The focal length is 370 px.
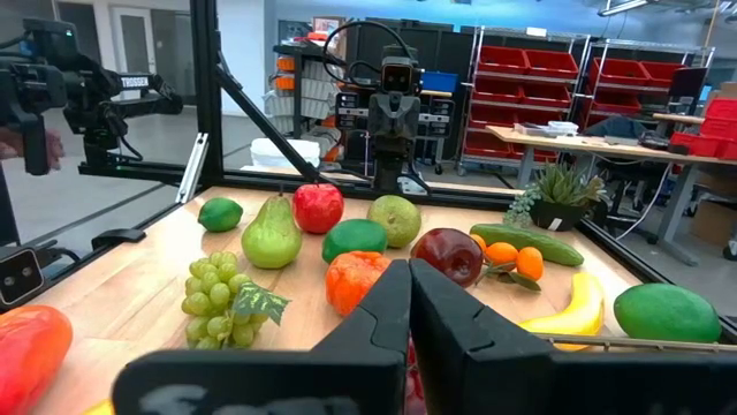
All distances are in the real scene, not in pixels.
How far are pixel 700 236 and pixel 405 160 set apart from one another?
344.5cm

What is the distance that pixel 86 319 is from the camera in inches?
13.76

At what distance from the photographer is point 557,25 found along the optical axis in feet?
14.343

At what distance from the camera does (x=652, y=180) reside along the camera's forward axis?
2.794m

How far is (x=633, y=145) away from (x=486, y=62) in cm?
206.9

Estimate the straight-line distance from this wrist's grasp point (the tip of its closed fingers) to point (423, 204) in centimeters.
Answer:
65.4

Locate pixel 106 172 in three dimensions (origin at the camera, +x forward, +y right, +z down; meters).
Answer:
(0.761, -0.546, -0.076)

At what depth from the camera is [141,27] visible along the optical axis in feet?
15.972

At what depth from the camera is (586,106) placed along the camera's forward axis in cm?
423.8

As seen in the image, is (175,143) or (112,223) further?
(175,143)

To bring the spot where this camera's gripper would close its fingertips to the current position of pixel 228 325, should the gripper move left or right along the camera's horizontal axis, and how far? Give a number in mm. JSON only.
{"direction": "left", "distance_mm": 128}

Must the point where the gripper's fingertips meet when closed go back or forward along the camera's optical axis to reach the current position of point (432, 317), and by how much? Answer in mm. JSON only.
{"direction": "back", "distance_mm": 34}

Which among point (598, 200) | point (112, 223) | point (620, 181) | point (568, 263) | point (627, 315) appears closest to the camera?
point (627, 315)

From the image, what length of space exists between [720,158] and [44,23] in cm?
326.6

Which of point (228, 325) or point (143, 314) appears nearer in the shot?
point (228, 325)

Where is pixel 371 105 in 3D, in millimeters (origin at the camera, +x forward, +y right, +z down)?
(557, 2, -155)

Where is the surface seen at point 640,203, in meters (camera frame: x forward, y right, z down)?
(3.127, 2.301, -0.048)

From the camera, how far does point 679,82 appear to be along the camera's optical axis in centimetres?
381.0

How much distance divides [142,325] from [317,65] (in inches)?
97.61

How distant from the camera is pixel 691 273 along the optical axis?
244.2 centimetres

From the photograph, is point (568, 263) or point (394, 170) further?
point (394, 170)

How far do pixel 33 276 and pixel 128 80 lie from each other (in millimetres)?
586

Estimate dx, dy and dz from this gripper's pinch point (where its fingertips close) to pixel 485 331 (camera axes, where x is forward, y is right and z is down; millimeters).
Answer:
(-46, 9, 2)

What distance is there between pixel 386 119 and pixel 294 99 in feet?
7.304

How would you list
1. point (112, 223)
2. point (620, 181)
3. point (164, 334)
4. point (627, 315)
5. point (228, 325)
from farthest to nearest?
1. point (620, 181)
2. point (112, 223)
3. point (627, 315)
4. point (164, 334)
5. point (228, 325)

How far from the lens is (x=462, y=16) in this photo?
4.335 metres

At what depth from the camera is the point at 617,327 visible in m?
0.403
